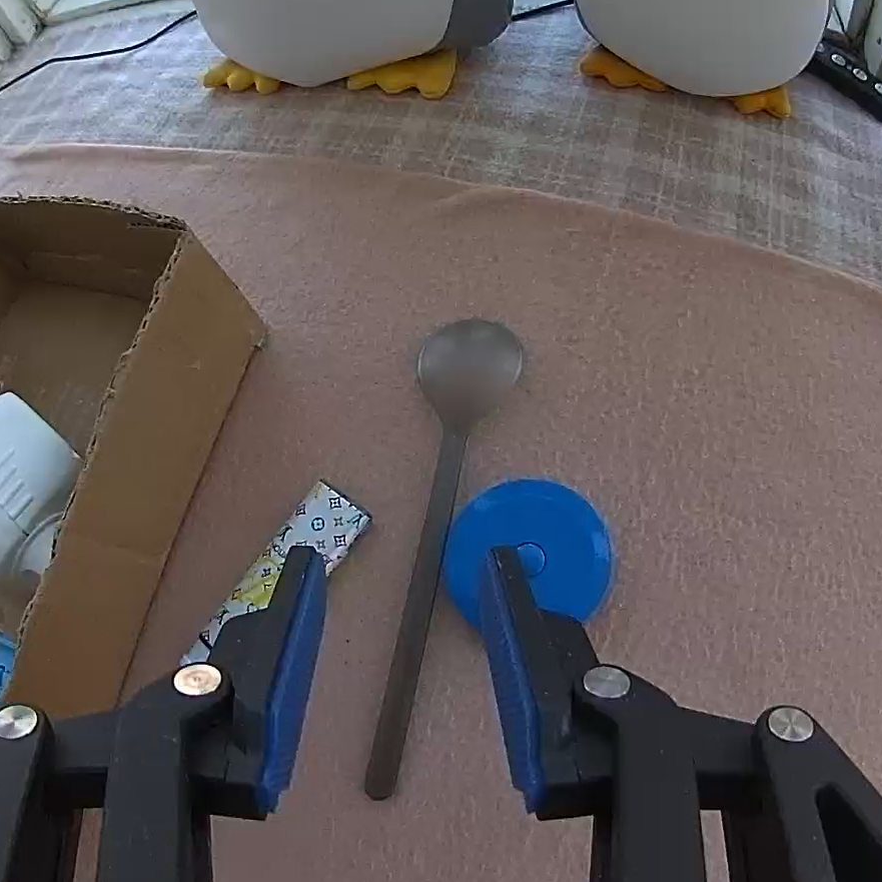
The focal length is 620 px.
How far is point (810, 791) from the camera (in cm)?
5.0
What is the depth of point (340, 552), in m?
0.19
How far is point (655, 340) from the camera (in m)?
0.20
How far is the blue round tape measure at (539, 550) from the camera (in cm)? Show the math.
Actual span ≈ 4.9 cm
Endpoints: (442, 560), (611, 544)
Span in the image = √((611 − 442)² + (560 − 544)²) = 170 px
Depth = focal length × actual span ÷ span in the image = 620 × 4.9 ÷ 170 = 17.9 cm
